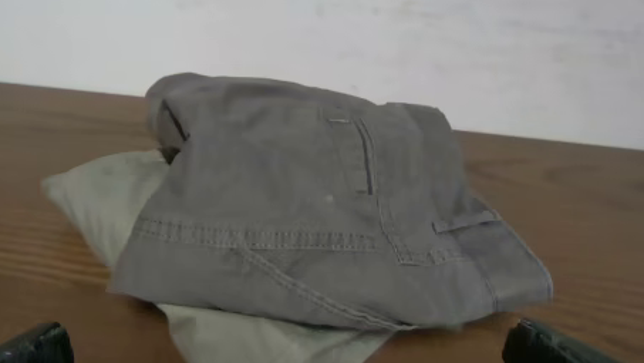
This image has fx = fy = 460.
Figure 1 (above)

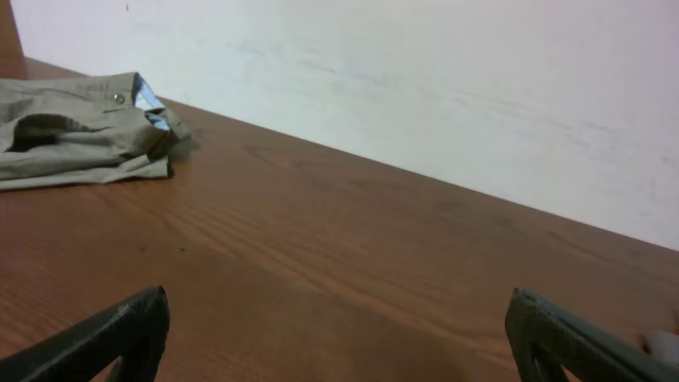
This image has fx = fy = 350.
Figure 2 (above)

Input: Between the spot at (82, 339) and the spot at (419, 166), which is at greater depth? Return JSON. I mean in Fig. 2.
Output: {"estimate": "spot at (419, 166)"}
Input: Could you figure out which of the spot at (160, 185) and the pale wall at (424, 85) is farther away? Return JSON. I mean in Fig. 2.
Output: {"estimate": "pale wall at (424, 85)"}
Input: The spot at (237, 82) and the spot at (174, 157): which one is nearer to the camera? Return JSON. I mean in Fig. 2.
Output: {"estimate": "spot at (174, 157)"}
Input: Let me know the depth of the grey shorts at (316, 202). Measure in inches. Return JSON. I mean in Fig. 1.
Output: {"estimate_in": 10.7}
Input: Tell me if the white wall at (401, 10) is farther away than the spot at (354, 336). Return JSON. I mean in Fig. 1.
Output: {"estimate": true}
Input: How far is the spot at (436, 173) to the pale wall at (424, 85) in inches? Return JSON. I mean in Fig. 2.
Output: {"estimate_in": 6.1}
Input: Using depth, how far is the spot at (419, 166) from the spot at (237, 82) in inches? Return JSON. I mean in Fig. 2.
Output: {"estimate_in": 15.2}
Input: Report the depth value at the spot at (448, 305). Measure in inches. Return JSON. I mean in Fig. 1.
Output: {"estimate_in": 10.6}
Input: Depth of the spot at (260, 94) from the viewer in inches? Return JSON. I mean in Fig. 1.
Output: {"estimate_in": 13.5}
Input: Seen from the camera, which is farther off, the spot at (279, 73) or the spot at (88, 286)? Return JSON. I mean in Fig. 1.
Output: {"estimate": "spot at (279, 73)"}
